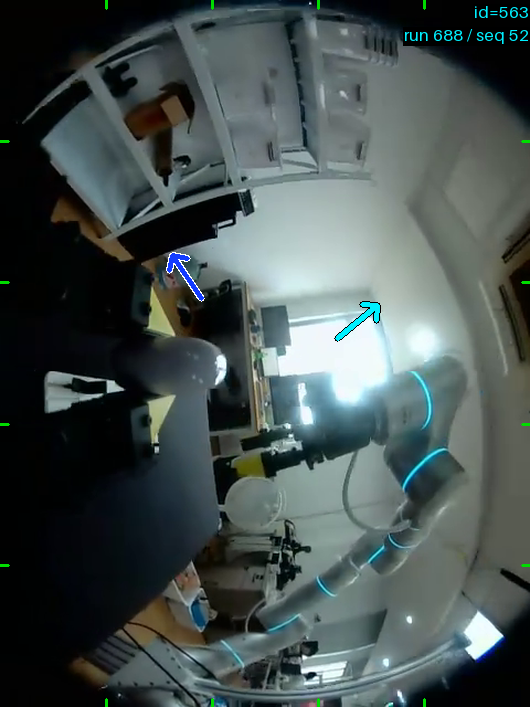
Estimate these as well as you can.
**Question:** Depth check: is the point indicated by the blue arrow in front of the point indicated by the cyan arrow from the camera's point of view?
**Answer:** yes

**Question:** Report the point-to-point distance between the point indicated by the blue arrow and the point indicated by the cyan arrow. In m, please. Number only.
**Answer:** 2.68

